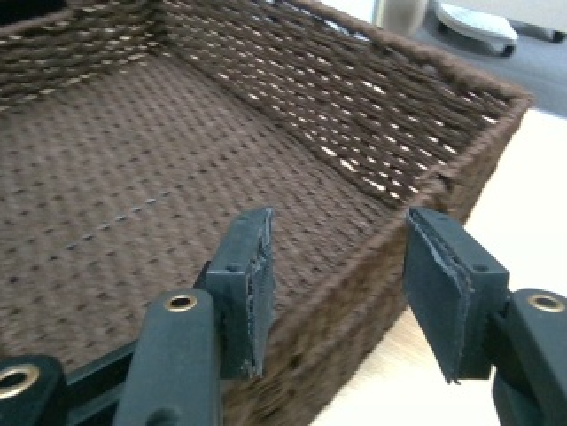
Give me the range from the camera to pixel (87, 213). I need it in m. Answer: 0.28 metres
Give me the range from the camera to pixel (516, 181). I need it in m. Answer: 0.31 metres
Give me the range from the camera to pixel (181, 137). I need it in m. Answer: 0.34 metres
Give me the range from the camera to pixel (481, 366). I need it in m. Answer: 0.07 metres
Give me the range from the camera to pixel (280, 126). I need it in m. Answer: 0.35 metres
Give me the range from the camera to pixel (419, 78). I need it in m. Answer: 0.23 metres
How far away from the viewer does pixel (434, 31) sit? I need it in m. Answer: 1.79 metres
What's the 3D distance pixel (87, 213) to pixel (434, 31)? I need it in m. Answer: 1.94 metres
